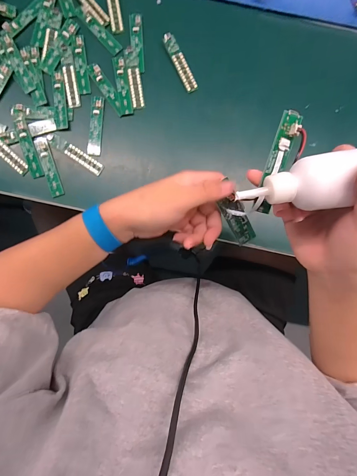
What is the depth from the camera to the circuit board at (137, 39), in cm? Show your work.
Edge pixels: (138, 13), (140, 72)
True size across the view ≈ 8.6 cm
Apparent size = √((140 − 138)² + (72 − 13)²) = 59 px
Focal length ≈ 260 px
Depth = focal length × true size ÷ apparent size = 260 × 8.6 ÷ 59 = 37.9 cm
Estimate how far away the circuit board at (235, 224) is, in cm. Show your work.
Edge pixels: (225, 198), (248, 241)
True size across the view ≈ 5.4 cm
Apparent size = √((248 − 225)² + (241 − 198)²) = 49 px
Depth = focal length × true size ÷ apparent size = 260 × 5.4 ÷ 49 = 28.7 cm
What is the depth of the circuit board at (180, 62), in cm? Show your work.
Edge pixels: (165, 33), (194, 91)
True size across the view ≈ 9.4 cm
Apparent size = √((194 − 165)² + (91 − 33)²) = 65 px
Depth = focal length × true size ÷ apparent size = 260 × 9.4 ÷ 65 = 37.6 cm
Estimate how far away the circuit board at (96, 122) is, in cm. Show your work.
Edge pixels: (97, 96), (93, 156)
True size across the view ≈ 8.5 cm
Apparent size = √((97 − 93)² + (156 − 96)²) = 60 px
Depth = focal length × true size ÷ apparent size = 260 × 8.5 ÷ 60 = 36.8 cm
